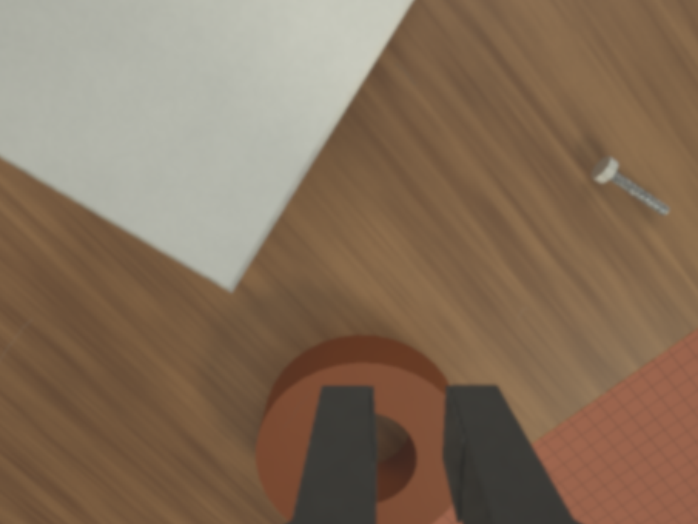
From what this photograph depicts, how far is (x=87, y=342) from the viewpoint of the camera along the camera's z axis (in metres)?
0.180

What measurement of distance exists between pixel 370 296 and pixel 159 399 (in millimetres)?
76

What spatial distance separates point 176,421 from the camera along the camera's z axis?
0.619ft

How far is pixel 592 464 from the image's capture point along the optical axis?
126.0 centimetres

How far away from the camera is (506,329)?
179mm

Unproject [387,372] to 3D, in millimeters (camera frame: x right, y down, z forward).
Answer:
(11, 31, 162)

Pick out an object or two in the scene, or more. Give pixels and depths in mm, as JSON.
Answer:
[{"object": "box", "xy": [174, 50], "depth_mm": 80}, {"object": "bolt", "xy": [610, 173], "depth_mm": 158}]

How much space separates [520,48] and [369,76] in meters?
0.041

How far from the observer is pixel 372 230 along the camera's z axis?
0.170 meters

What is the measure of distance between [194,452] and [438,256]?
0.103 metres

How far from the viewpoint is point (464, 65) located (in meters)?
0.157

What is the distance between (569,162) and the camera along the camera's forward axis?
6.47 inches

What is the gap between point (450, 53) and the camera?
15.6 centimetres

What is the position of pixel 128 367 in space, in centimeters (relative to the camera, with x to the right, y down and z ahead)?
(-6.9, 3.3, 18.3)
